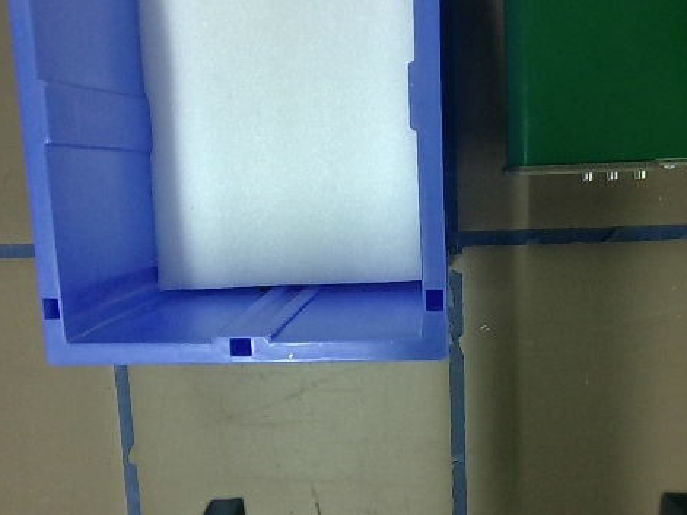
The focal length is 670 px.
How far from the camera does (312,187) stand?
425mm

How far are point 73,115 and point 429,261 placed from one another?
19.9 centimetres

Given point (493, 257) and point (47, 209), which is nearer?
point (47, 209)

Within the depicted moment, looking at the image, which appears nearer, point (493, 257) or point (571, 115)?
point (571, 115)

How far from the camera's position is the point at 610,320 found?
17.26 inches

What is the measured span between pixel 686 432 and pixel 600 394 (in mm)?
64

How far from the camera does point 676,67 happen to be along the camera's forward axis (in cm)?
34.6

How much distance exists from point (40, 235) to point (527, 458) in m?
0.337

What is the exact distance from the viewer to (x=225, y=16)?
42.1cm

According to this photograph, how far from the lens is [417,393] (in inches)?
18.41

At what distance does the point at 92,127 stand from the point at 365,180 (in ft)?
0.512

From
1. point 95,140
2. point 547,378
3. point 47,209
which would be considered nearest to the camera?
point 47,209

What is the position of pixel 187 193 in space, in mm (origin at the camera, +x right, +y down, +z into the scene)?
(-99, -41, 439)

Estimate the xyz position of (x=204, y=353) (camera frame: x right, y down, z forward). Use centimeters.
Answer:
(-6.7, 4.7, 33.5)

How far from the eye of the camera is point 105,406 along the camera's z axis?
50.9 centimetres

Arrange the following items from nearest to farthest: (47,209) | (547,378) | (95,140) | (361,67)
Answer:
(47,209) → (95,140) → (361,67) → (547,378)

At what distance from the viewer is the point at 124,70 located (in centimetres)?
41.4

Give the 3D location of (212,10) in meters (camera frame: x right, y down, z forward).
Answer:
(-0.080, -0.151, 0.422)

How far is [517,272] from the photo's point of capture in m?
0.444

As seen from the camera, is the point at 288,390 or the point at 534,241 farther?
the point at 288,390

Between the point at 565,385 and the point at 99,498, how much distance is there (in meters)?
0.354

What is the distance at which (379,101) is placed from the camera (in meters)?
0.412

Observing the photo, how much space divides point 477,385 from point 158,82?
288mm
